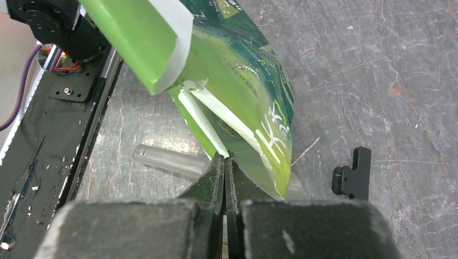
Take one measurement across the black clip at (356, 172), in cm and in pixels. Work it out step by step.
Real span ≈ 4.4 cm
Endpoints: (333, 171), (369, 174)
Span in pixels = √((369 − 333)² + (174 − 171)²) = 36 px
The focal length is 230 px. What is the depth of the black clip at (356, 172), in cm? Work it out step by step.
Depth = focal length × real span / span in pixels = 230 × 4.4 / 36 = 28.1 cm
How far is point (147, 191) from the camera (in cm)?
32.7
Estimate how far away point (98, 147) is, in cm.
35.6
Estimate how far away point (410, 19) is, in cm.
37.7
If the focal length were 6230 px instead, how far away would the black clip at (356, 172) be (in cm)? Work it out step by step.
Depth = focal length × real span / span in pixels = 6230 × 4.4 / 36 = 761.4 cm
